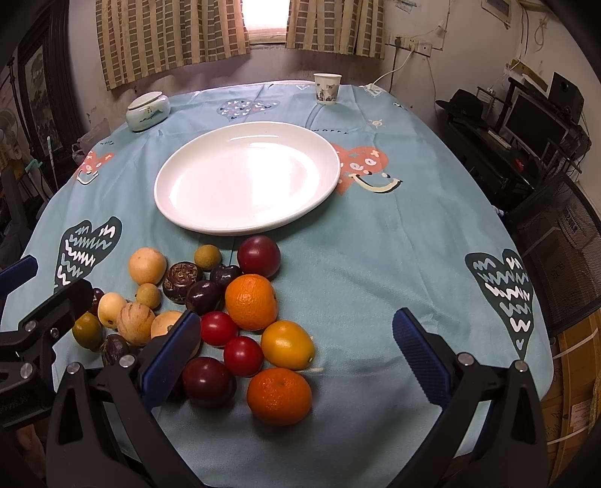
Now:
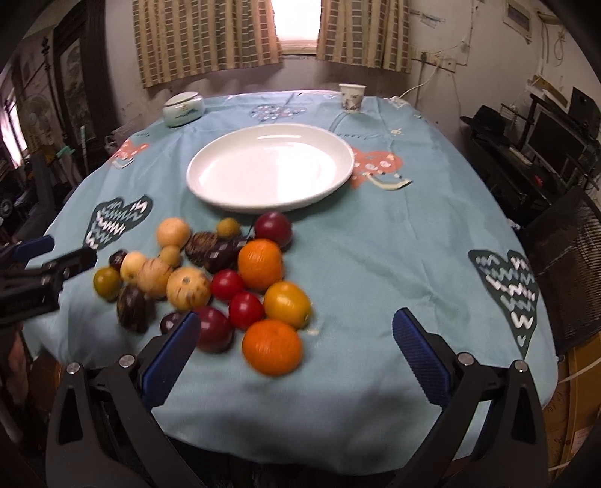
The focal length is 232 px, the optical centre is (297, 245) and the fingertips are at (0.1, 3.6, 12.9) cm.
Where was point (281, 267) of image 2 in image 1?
[274, 305]
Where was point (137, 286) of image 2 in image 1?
[120, 338]
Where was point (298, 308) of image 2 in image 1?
[300, 351]
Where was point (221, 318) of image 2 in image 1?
[217, 368]
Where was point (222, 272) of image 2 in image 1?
[209, 314]
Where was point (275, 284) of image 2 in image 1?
[271, 325]
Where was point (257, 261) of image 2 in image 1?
[249, 303]
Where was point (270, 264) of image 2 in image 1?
[264, 305]
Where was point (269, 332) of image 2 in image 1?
[275, 384]
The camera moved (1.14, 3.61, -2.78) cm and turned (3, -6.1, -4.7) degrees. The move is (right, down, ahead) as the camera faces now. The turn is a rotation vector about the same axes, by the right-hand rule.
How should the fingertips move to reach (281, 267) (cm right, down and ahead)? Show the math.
Same point in image 1: (274, 305)
Lens distortion: small
Without the rotation = (274, 305) rotated by (-3, 6.1, 4.7) degrees = (293, 317)
Disparity in y = 317 - 267 = 50 px
Pixels from centre = 317 - 245 = 72 px
Depth = (focal length * move down - pixels from centre * move ahead) / disparity = (232 * 3.61 - 72 * (-2.78)) / 50 = (837.52 - (-200.16)) / 50 = 1037.68 / 50 = 20.8 cm
Right of the camera = (x - centre x) * depth / focal length = (281 - 297) * 20.8 / 232 = -1.4 cm
Down from the camera = (y - centre y) * depth / focal length = (267 - 245) * 20.8 / 232 = 2.0 cm
Offset = (right, down, depth) - fingertips = (-1.4, 2.0, 20.8) - (0.1, 3.6, 12.9) = (-1.5, -1.6, 7.9) cm
Between the fingers? no
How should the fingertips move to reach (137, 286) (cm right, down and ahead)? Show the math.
Same point in image 1: (120, 338)
Lens distortion: too large to triangulate
Depth ~ 18.4 cm
Right of the camera ~ -15.6 cm
Down from the camera ~ 4.0 cm
Offset = (right, down, depth) - fingertips = (-15.6, 4.0, 18.4) - (0.1, 3.6, 12.9) = (-15.7, 0.4, 5.5) cm
Between the fingers? no
